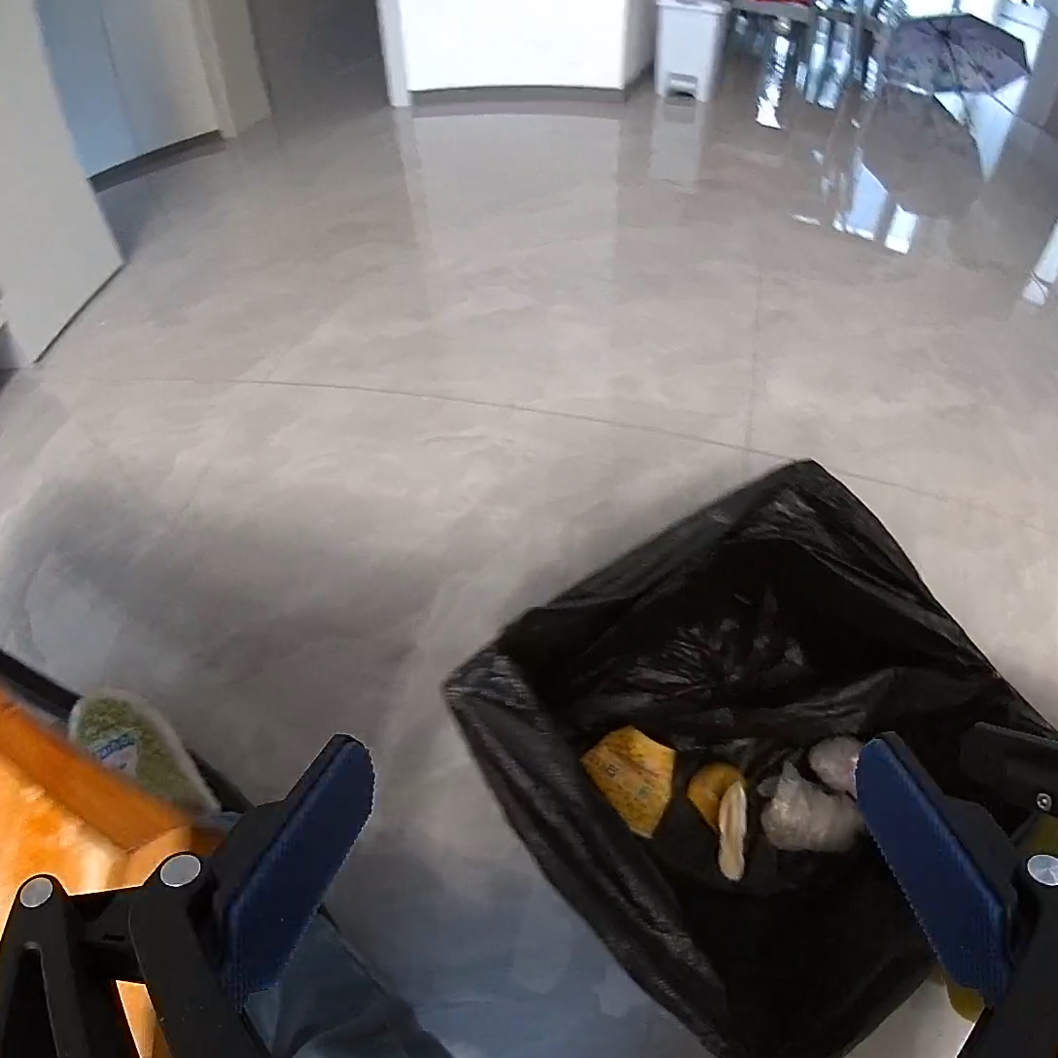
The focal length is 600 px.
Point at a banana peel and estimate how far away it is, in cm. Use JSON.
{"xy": [727, 816], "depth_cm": 46.5}
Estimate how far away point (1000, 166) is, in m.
1.495
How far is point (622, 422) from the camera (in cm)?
72.7
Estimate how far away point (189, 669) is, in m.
0.571
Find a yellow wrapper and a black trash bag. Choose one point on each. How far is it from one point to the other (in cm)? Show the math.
Yellow wrapper: at (630, 777), depth ≈ 47.1 cm
Black trash bag: at (810, 573), depth ≈ 43.2 cm
Gap across the image ≈ 21.1 cm
Depth gap = 47.1 - 43.2 = 3.9 cm
Total distance = √(gap across the image² + depth gap²) = √(21.1² + 3.9²) = 21.5 cm
